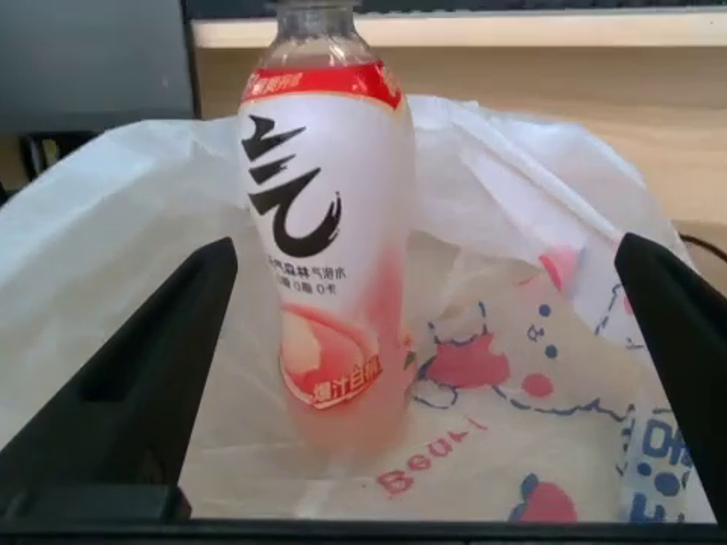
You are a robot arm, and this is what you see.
1. how far away is the bottle at pixel (327, 258) from the camera in this shot
I need it in inches. Leave out the unit.
7.1
2. is the point at (73, 418) nearer to camera compared to the point at (433, 462)
Answer yes or no.
Yes.
3. Check: the point at (308, 433) nearer than 20 inches to camera? Answer yes or no.
Yes.
4. Tell me which of the point at (574, 433) and the point at (96, 203) is more distant from the lens.
point at (574, 433)
5. Estimate depth: the point at (500, 85). I need it in inches. Leave out the unit.
17.2
6. Length of the straight line joining the bottle at pixel (327, 258) and the point at (433, 462) in inches? Leave out the unit.
4.7
7. Please report the distance between the lens and the point at (500, 356). I need it in inches. Leave out the unit.
11.0
8. From the point at (500, 356), how far is the point at (574, 433) in inches? Leave out the unit.
2.3
